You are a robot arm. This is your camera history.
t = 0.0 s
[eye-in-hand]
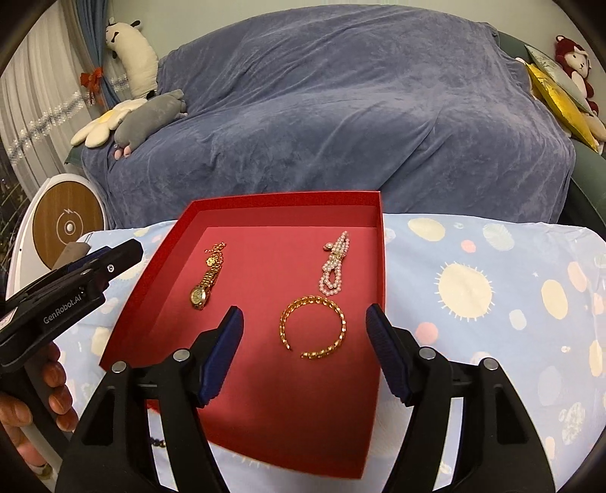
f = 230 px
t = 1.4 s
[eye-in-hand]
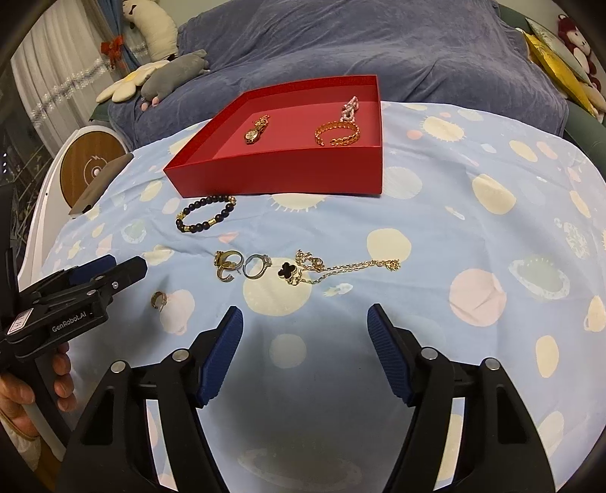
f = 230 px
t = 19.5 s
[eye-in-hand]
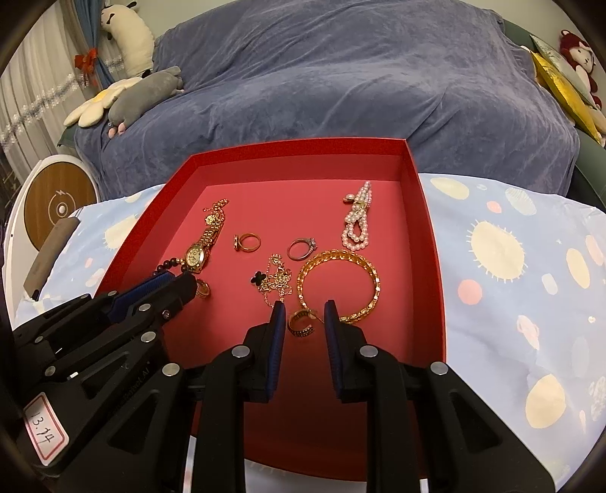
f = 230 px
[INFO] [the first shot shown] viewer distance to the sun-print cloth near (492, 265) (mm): 194
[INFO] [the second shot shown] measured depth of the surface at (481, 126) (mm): 243
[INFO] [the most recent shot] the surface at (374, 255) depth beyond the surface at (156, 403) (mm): 121
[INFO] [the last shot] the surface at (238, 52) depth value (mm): 754
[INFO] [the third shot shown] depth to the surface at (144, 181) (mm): 780
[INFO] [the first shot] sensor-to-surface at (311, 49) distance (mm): 738
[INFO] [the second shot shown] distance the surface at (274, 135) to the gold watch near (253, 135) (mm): 31
